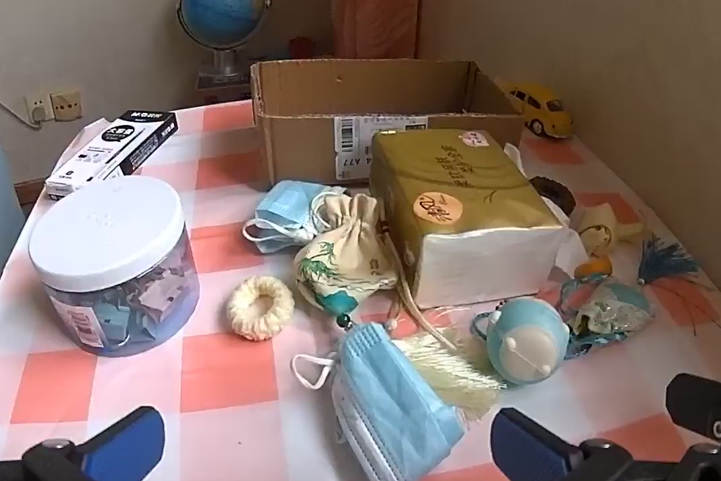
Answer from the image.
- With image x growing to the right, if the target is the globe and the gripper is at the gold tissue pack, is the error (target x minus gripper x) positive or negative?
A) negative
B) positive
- A
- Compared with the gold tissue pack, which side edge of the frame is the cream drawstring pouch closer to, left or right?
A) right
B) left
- B
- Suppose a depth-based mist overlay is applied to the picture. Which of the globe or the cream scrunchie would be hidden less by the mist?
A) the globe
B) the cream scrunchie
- B
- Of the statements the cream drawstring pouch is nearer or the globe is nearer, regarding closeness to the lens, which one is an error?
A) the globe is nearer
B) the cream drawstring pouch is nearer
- A
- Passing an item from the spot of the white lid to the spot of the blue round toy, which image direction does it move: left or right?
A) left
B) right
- B
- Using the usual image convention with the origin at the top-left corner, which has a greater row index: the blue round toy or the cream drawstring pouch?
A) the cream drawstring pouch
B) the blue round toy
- B
